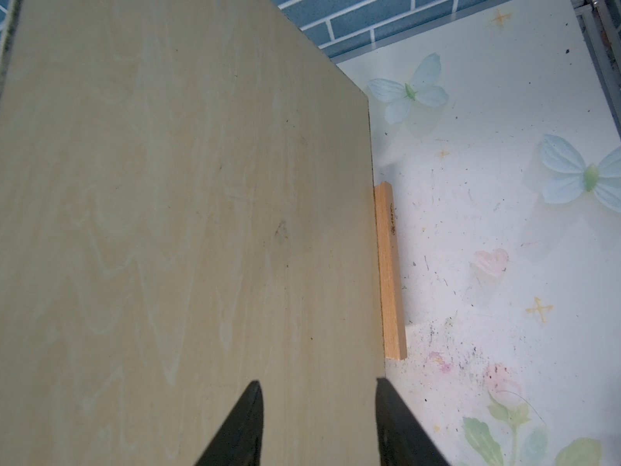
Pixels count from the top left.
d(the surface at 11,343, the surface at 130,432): 60 millimetres
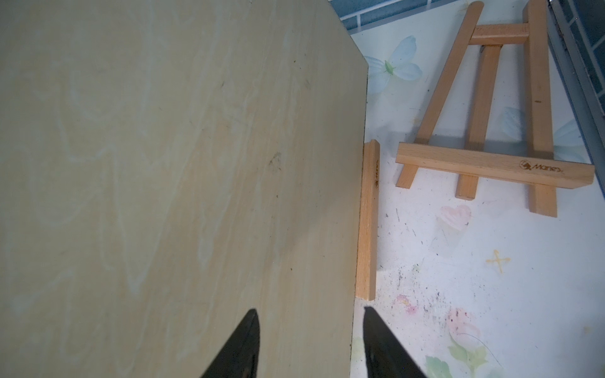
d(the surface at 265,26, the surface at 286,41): 24 millimetres
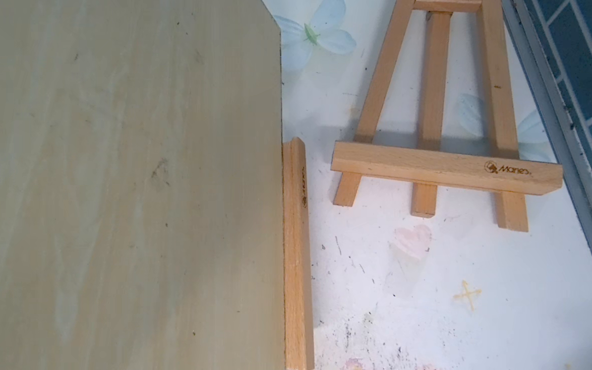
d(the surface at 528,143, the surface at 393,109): 138 millimetres
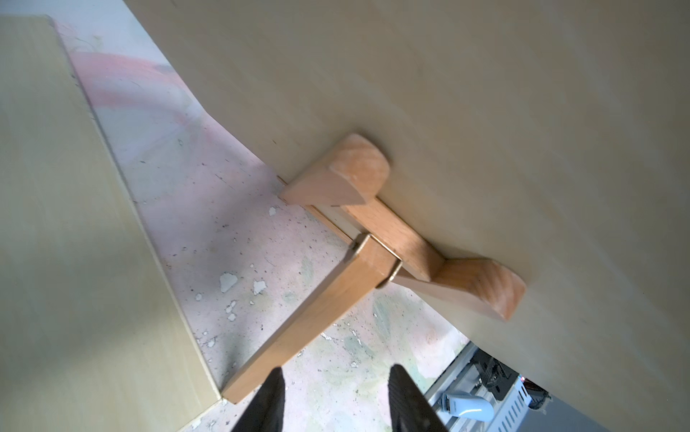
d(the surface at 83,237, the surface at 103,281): 45 millimetres
